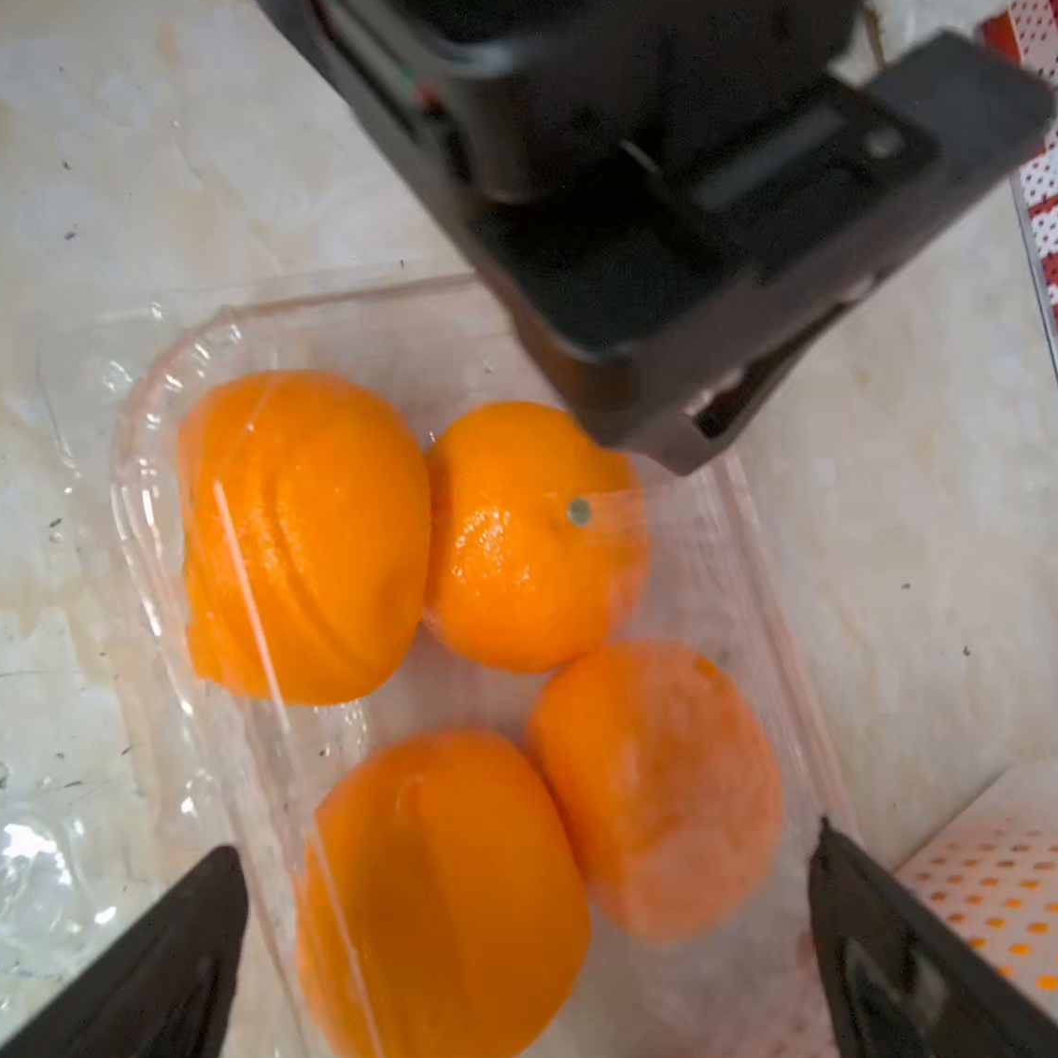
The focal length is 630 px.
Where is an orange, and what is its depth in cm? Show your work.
Position in the image: (453, 880)
Edges: (298, 959), (574, 863)
Apparent span = √((574 − 298)² + (959 − 863)²) = 292 px
Real span ≈ 6.7 cm
Distance = focal length × real span ÷ apparent span = 630 × 6.7 ÷ 292 = 14.5 cm
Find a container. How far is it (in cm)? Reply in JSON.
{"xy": [627, 1023], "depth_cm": 21.2}
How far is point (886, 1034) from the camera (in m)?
0.081
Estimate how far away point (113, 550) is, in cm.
17.6
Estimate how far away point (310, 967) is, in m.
0.141
